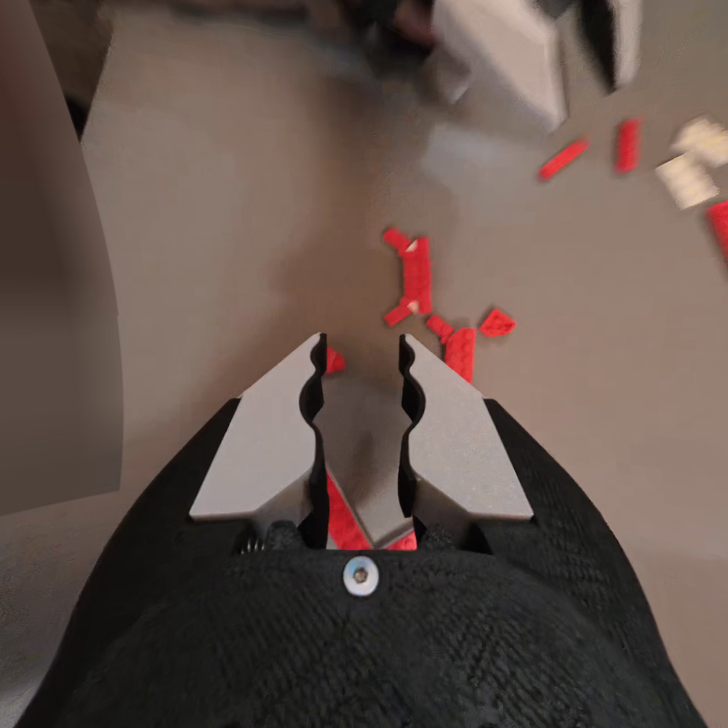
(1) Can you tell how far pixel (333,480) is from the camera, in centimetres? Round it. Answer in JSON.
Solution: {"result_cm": 18}
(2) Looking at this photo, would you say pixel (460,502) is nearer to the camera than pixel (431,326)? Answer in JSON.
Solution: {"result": true}
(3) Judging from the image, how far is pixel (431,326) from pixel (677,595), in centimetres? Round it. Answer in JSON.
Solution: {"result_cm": 21}
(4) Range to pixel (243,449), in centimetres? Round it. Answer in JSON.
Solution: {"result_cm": 8}
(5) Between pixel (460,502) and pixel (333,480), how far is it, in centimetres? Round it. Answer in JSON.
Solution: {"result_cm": 13}
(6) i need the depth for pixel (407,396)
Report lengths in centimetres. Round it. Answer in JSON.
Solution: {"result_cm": 11}
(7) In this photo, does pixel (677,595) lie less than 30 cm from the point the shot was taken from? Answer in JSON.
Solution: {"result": true}
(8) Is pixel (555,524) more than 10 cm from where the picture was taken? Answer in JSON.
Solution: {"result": false}
